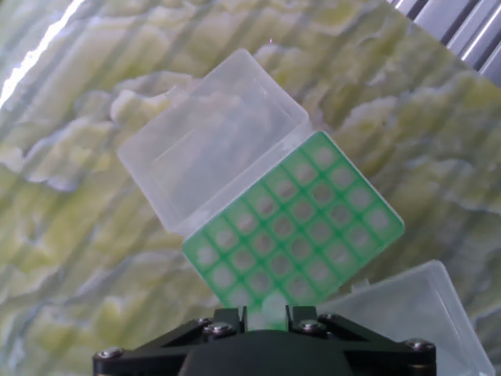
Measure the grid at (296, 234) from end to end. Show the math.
Actual size ≈ 12.2 cm
Opposite edges: (220, 299), (364, 178)
Apparent size = √((364 - 220)² + (299 - 178)²) = 188 px
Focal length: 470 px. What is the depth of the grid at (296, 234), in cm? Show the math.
Distance = focal length · actual size / apparent size = 470 · 12.2 / 188 = 30.5 cm
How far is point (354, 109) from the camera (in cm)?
44.1
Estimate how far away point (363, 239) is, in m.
0.305
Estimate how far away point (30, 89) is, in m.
0.431
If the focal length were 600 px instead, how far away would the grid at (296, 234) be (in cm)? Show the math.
Distance = focal length · actual size / apparent size = 600 · 12.2 / 188 = 38.9 cm
